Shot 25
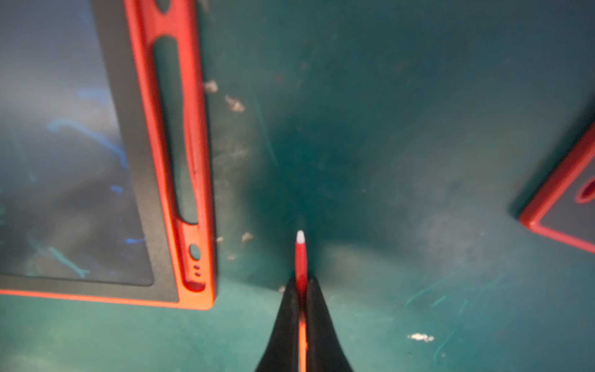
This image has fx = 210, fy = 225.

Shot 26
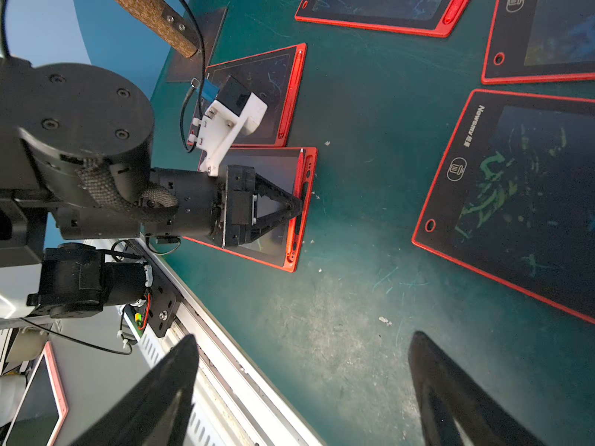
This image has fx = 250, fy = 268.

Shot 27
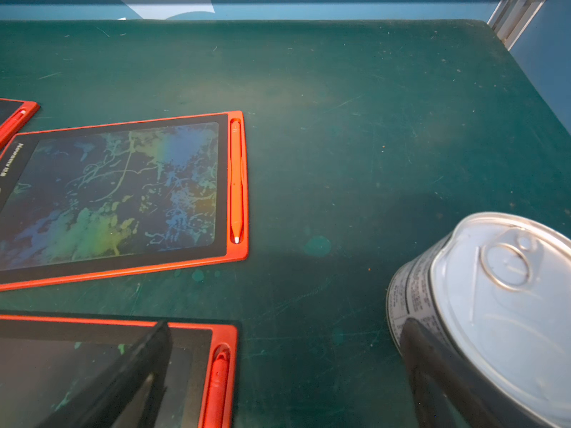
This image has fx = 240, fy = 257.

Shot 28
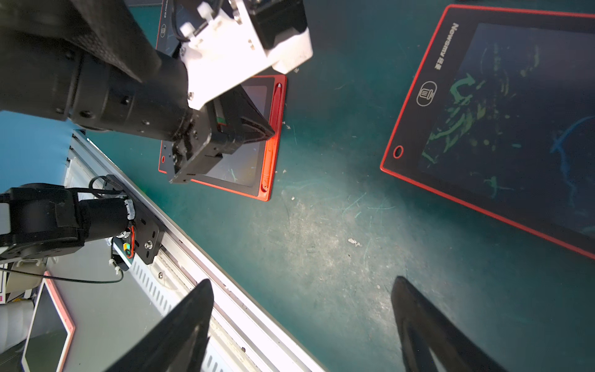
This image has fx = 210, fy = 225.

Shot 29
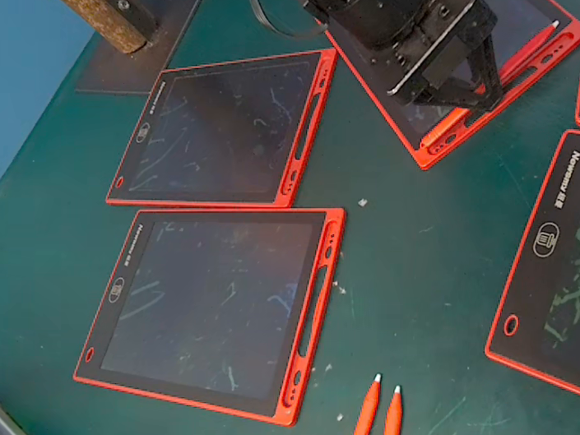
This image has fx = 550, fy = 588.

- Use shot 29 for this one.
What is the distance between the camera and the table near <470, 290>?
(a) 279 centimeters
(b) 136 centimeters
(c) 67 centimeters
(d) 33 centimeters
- (d) 33 centimeters
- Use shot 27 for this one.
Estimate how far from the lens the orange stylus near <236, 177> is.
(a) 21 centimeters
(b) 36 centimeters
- (a) 21 centimeters
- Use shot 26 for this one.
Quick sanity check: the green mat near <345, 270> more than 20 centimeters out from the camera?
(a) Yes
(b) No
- (a) Yes
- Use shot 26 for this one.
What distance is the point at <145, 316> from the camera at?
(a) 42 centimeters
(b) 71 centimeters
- (a) 42 centimeters
